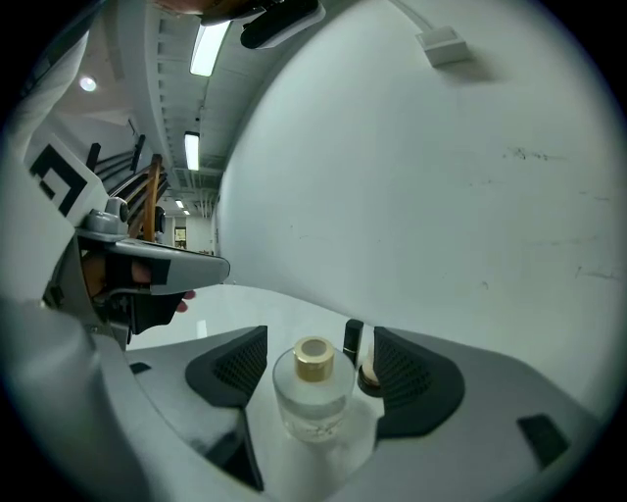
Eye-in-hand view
distance from camera to point (264, 203) (cm)	71
spatial distance point (229, 199) to point (396, 141) (cm)	194
deeper of point (265, 310) and point (385, 144)	point (265, 310)
viewer distance to point (269, 143) (cm)	68
point (409, 178) ↔ point (264, 203) distance (cm)	67
